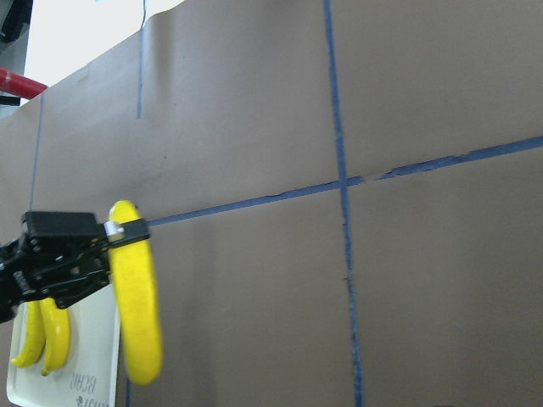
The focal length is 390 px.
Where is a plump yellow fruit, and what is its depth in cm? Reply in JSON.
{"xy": [55, 318], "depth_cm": 73.6}
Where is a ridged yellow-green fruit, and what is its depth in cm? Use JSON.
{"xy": [29, 355], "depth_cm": 77.8}
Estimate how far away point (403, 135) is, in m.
0.436
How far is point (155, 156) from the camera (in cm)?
68.5
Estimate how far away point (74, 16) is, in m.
1.182
